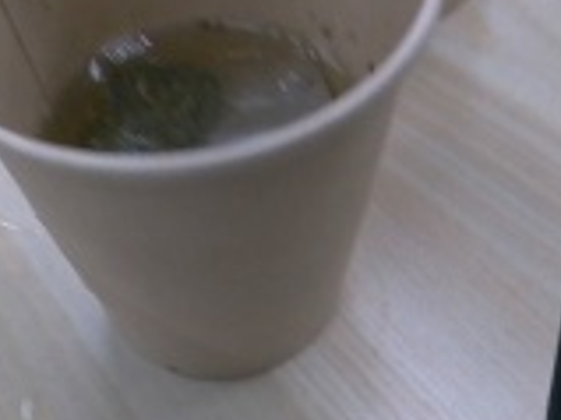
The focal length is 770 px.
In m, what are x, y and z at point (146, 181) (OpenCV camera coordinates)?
(-0.017, -0.003, 0.093)

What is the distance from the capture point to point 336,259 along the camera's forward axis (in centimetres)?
13.7

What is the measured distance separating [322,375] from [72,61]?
8.1cm

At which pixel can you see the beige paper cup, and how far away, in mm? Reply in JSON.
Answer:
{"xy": [202, 107], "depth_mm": 144}

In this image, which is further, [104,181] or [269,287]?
[269,287]

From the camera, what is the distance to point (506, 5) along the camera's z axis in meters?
0.224

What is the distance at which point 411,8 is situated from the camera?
4.65 inches

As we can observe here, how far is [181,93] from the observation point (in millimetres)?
146

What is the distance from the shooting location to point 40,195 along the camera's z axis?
4.18 inches

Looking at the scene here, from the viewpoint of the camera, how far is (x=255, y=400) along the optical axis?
0.157 m

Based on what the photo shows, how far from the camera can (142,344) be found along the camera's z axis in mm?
154

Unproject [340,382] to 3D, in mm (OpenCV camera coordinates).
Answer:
(12, 36, 159)

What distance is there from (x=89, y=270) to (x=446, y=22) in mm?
137

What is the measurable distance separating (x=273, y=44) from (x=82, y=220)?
0.201ft

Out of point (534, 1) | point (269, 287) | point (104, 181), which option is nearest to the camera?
point (104, 181)

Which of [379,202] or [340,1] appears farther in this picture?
[379,202]

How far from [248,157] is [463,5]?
0.152 meters

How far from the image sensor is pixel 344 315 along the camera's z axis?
168 mm
